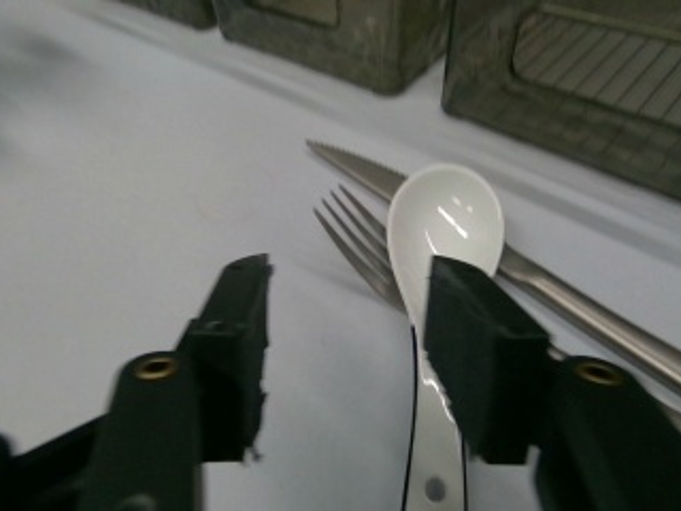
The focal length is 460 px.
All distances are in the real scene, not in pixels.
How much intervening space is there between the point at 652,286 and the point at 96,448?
18.2 centimetres

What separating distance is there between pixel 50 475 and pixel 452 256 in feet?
0.455

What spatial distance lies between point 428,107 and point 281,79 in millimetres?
91

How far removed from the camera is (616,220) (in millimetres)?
190

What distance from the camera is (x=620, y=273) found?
17.5 centimetres

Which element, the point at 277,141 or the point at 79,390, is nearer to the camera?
the point at 79,390

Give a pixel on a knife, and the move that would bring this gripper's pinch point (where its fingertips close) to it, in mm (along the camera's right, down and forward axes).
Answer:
(596,320), offset (87, 13, 50)

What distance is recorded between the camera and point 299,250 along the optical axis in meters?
0.195

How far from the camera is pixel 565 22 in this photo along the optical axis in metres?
0.186

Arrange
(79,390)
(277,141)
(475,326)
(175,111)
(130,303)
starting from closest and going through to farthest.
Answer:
(475,326) → (79,390) → (130,303) → (277,141) → (175,111)

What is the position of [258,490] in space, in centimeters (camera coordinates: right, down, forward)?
(-2.5, 7.2, 14.0)

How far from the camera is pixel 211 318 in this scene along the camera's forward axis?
7.5 centimetres

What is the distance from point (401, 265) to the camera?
0.169 metres

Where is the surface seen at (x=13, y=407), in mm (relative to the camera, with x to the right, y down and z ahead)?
(-123, 57, 162)

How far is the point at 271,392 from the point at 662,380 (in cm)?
12.4

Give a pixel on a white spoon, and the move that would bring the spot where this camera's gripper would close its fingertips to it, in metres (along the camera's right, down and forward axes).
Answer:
(445, 218), offset (0.039, -0.022, 0.061)

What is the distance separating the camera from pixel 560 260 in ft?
0.591

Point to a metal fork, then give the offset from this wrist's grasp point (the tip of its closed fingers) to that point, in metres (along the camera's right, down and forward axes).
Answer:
(360, 243), offset (0.009, -0.013, 0.081)

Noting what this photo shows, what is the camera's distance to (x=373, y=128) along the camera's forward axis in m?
0.238

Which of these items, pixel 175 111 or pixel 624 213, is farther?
pixel 175 111
